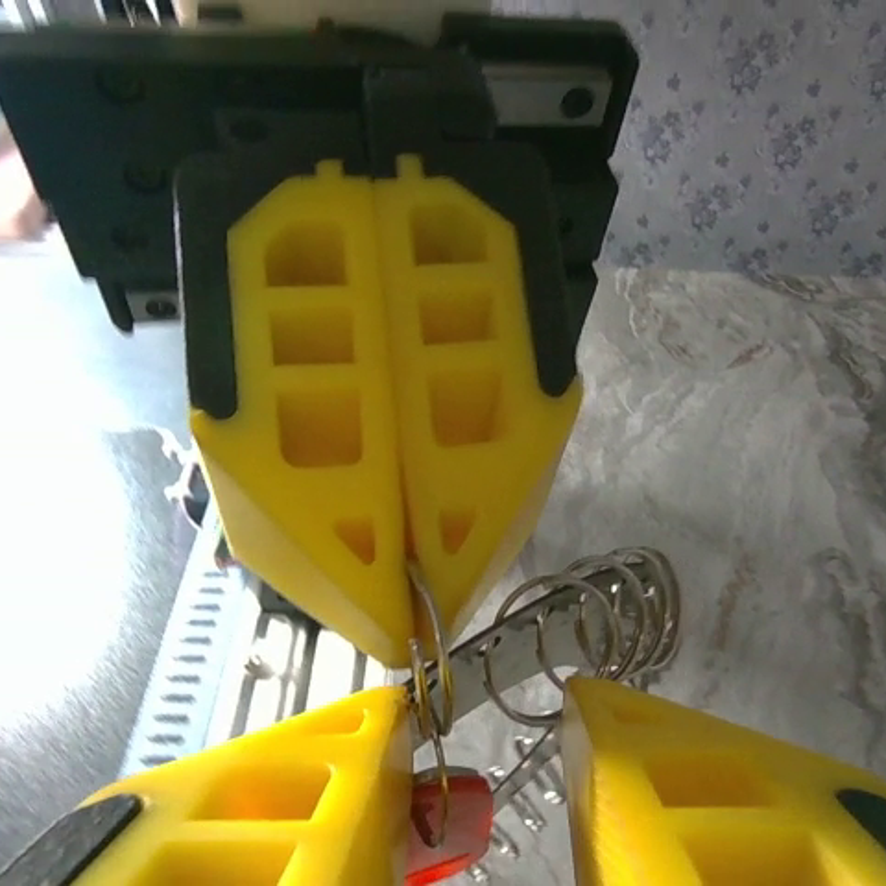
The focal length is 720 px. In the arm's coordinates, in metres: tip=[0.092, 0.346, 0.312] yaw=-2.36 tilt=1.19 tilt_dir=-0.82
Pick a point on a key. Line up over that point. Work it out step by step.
Key: at (449, 822)
Spot straight below the gripper: below the picture
Offset right in the picture ≈ -0.006 m
Offset up in the picture ≈ -0.010 m (as if seen from straight overhead; perspective puts the point's pixel above the landing spot)
Picture right, in the arm's axes = (cos(yaw), sin(yaw)) = (cos(-2.36), sin(-2.36)) = (-0.710, -0.704)
Picture up, in the arm's axes = (-sin(yaw), cos(yaw)) = (0.704, -0.710)
Move = offset right × picture right + offset up × picture up = -0.006 × (-0.710, -0.704) + (-0.010) × (0.704, -0.710) = (-0.003, 0.011) m
New position = tip + move = (0.092, 0.346) + (-0.003, 0.011) = (0.089, 0.357) m
Distance to move = √((-0.003)² + 0.011²) = 0.011 m
Lined up to begin with (within 0.02 m)? 0.011 < 0.02, so yes
